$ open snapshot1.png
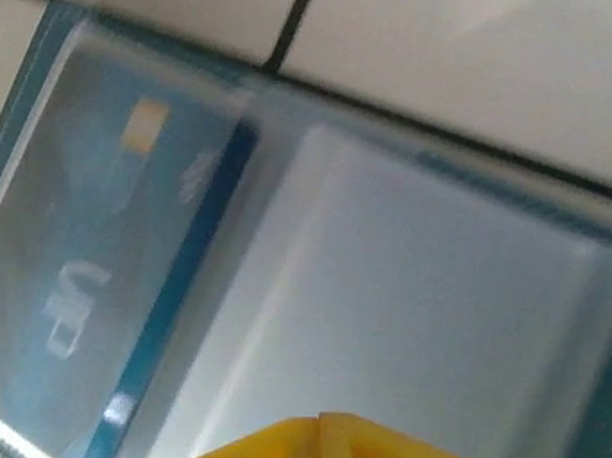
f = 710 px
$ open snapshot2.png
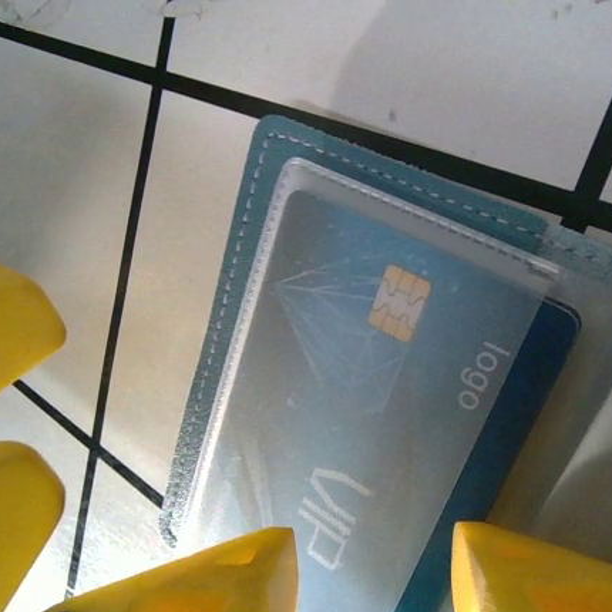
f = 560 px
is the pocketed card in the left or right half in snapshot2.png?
Right.
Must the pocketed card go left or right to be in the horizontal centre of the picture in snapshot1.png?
Right.
